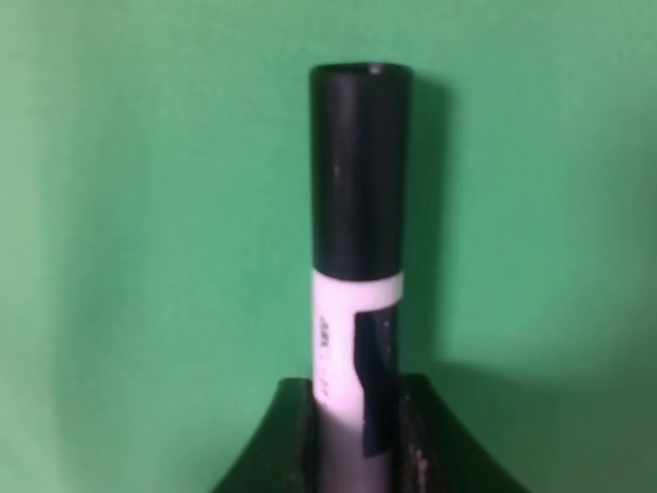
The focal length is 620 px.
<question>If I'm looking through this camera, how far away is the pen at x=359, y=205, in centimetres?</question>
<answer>9.7 centimetres.</answer>
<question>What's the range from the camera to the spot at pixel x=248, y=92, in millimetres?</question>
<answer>110 millimetres.</answer>
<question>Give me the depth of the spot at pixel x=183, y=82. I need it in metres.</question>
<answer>0.109 metres.</answer>
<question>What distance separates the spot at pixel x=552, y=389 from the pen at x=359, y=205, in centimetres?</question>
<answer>6.6 centimetres.</answer>
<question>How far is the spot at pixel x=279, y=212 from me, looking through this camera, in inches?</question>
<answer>4.7 inches.</answer>
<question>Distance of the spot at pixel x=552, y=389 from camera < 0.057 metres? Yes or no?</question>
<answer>No.</answer>
